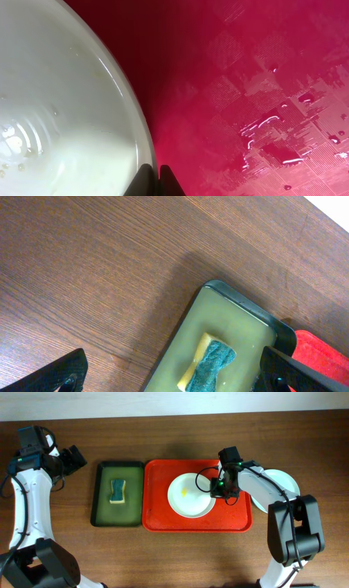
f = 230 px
In the tool frame, what is the left/right and up/down move toward the plate at (39,108)? A rough figure will do. Reply in plain English.
Answer:
The move is 54 mm left and 21 mm up.
What distance along the pointing axis separates the jaws from the plate at (39,108)? A rough figure will do. Reply in plain English.
Answer:
20 mm along the approach axis.
